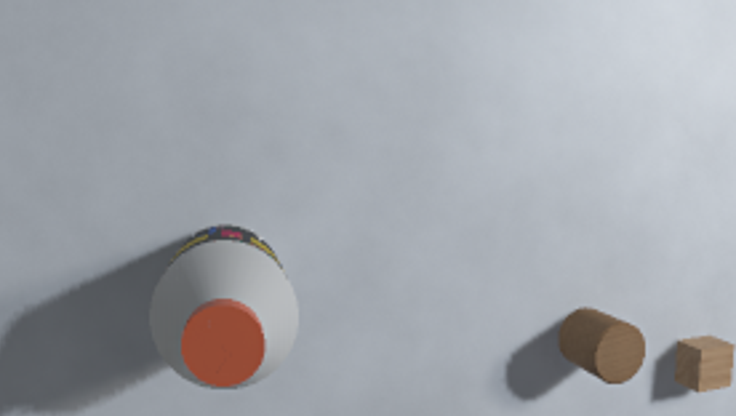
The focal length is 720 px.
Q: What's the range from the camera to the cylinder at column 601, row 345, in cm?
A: About 39.4 centimeters from the camera.
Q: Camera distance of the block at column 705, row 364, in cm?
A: Depth: 43.3 centimeters.
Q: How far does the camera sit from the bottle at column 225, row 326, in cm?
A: It's 24.6 centimeters away.
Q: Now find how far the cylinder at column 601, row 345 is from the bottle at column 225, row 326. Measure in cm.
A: ~23.8 centimeters
